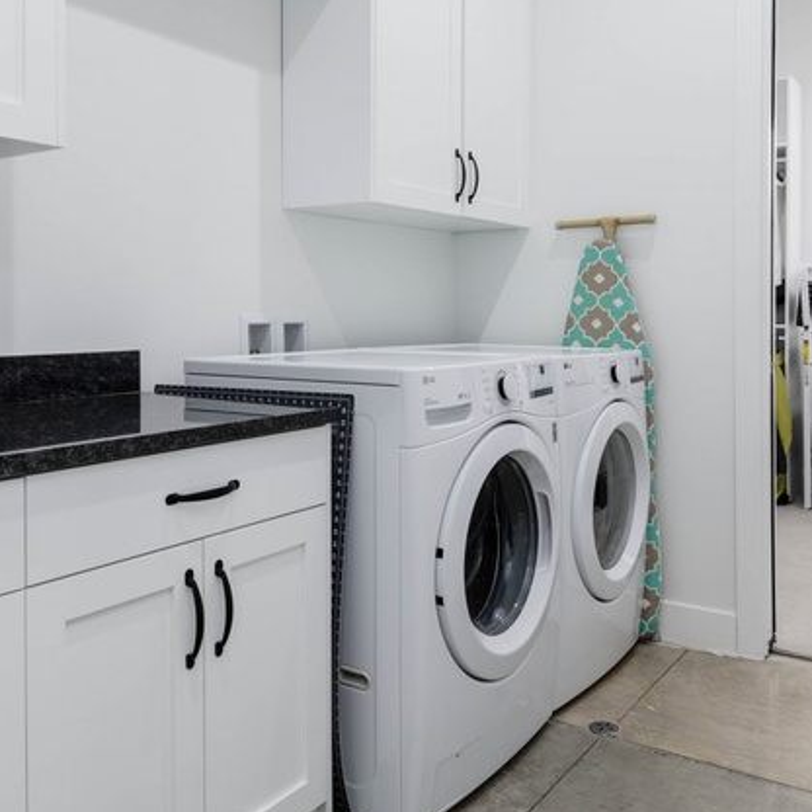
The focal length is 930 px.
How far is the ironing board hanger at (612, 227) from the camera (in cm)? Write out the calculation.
Edge pixels: (555, 228), (656, 222)
True size ≈ 32.5 cm
Size in the image = √((656 − 555)² + (228 − 222)²) = 101 px
Distance = focal length × true size / size in the image = 930 × 32.5 / 101 = 299.3 cm
